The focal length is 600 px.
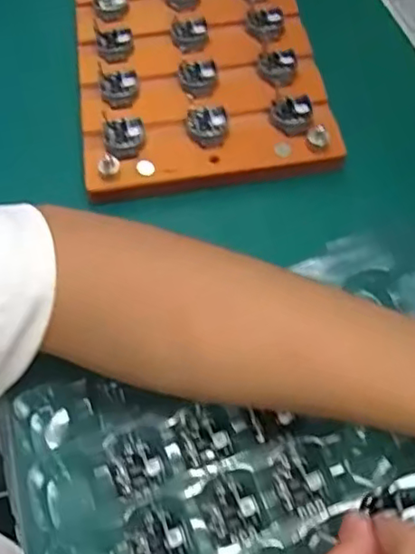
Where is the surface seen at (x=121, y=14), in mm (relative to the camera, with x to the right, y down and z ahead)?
(-59, -181, 404)

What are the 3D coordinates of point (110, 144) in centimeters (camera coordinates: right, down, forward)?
(-5.7, -7.8, 34.8)

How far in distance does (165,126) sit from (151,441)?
18.2 cm

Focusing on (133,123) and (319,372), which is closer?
(319,372)

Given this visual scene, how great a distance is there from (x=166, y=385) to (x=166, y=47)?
239mm

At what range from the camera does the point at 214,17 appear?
1.319 feet

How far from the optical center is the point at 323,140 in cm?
34.3

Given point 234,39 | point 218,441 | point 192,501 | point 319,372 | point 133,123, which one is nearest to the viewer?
point 319,372

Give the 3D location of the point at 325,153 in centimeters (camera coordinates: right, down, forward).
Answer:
(6.8, -7.1, 34.6)

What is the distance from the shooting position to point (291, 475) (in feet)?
0.92

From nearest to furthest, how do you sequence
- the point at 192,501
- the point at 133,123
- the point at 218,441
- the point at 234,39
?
the point at 192,501 < the point at 218,441 < the point at 133,123 < the point at 234,39

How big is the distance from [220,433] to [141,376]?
0.06 metres

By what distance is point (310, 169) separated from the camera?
0.35 metres

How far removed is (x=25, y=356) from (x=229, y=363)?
8.1cm

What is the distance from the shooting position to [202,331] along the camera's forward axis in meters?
0.23

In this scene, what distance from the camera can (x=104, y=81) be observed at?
1.221 feet

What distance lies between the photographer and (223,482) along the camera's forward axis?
0.28 m

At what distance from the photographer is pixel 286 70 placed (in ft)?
1.23

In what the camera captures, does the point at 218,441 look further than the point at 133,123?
No

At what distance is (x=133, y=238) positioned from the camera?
0.821 feet

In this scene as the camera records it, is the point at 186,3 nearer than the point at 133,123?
No

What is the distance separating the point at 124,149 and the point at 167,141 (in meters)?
0.03

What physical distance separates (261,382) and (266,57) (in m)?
0.23
